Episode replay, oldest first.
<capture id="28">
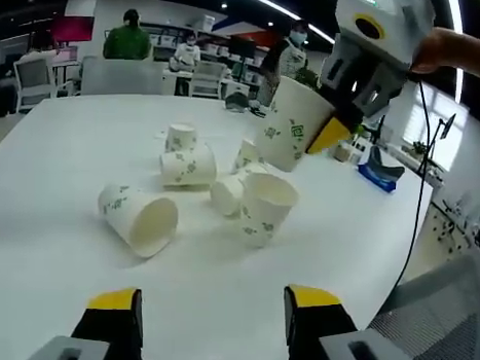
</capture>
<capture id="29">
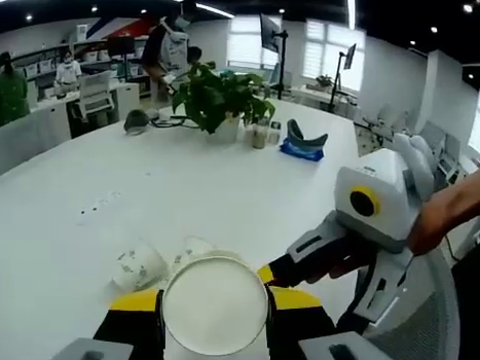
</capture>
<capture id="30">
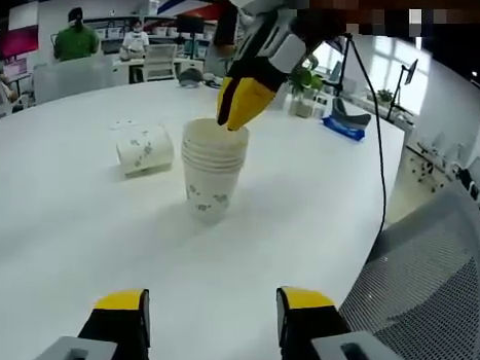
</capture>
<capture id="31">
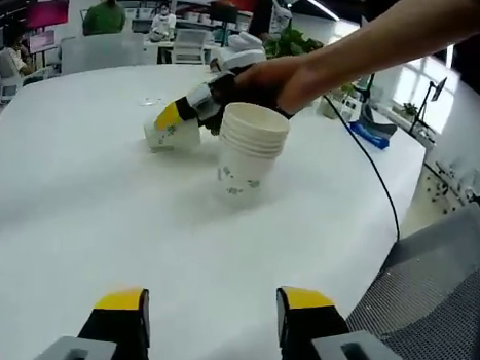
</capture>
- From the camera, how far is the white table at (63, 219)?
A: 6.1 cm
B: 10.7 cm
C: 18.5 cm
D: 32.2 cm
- C
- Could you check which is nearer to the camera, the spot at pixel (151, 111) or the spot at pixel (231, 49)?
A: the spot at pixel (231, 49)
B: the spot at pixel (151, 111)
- A
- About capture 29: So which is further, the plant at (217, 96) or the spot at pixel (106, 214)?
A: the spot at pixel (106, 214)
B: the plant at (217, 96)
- B
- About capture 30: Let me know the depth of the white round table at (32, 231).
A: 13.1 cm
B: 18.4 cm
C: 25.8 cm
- B
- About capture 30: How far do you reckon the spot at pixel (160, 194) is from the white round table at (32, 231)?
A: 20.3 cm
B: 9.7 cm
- A
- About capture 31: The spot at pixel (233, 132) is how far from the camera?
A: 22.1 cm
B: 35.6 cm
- A
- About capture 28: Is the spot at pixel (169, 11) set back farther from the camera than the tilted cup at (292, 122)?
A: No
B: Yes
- B
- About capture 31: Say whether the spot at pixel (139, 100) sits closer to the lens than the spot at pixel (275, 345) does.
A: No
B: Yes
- A
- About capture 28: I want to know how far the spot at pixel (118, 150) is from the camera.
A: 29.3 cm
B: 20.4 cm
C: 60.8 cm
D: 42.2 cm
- D
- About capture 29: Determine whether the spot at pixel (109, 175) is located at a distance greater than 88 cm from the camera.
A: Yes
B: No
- B
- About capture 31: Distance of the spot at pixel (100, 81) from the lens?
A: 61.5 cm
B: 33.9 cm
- A
